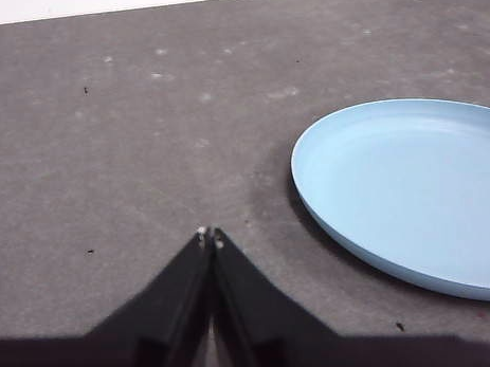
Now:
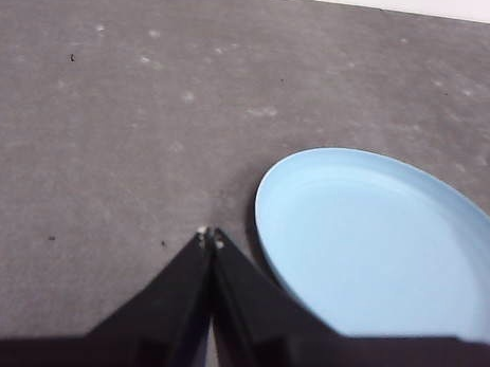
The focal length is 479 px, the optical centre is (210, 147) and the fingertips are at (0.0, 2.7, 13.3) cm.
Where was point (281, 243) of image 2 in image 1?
[332, 205]
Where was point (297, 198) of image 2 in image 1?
[337, 160]
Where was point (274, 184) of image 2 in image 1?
[308, 152]
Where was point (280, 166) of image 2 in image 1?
[309, 133]
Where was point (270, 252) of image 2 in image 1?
[321, 216]
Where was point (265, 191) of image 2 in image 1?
[299, 161]
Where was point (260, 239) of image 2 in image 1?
[308, 207]
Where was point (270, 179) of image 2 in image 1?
[302, 148]
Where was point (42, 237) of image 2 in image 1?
[81, 252]
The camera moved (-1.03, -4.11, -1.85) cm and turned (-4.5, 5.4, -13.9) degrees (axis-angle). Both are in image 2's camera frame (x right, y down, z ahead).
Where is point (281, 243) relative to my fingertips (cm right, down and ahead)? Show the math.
Match in image 1: (332, 205)
Lens distortion: small
With the camera's turn undone = (332, 205) rotated by (4.5, -5.4, 13.9) degrees = (272, 188)
Disparity in y = 188 - 243 = -55 px
Pixels from centre = 188 - 147 = 41 px
Depth = (focal length * move down - pixels from centre * move ahead) / disparity = (479 * (-4.11) - 41 * (-1.85)) / (-55) = (-1968.69 - (-75.85)) / (-55) = -1892.84 / (-55) = 34.4 cm
Right of the camera = (x - centre x) * depth / focal length = (281 - 210) * 34.4 / 479 = 5.1 cm
Down from the camera = (y - centre y) * depth / focal length = (243 - 147) * 34.4 / 479 = 6.9 cm
From the fingertips = (right, down, depth) - fingertips = (5.1, 6.9, 34.4) - (0.0, 2.7, 13.3) = (5.1, 4.2, 21.1) cm
Between the fingers? no
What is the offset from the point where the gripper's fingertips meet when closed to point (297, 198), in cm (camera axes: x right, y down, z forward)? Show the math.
Match in image 1: (337, 160)
Lens distortion: small
With the camera's turn undone = (337, 160) rotated by (4.5, -5.4, 13.9) degrees = (288, 147)
Disparity in y = 147 - 198 = -51 px
Pixels from centre = 147 - 147 = 0 px
Depth = (focal length * move down - pixels from centre * move ahead) / disparity = (479 * (-4.11) - 0 * (-1.85)) / (-51) = (-1968.69 - 0) / (-51) = -1968.69 / (-51) = 38.6 cm
Right of the camera = (x - centre x) * depth / focal length = (297 - 210) * 38.6 / 479 = 7.0 cm
Down from the camera = (y - centre y) * depth / focal length = (198 - 147) * 38.6 / 479 = 4.1 cm
From the fingertips = (right, down, depth) - fingertips = (7.0, 4.1, 38.6) - (0.0, 2.7, 13.3) = (7.0, 1.4, 25.3) cm
Between the fingers? no
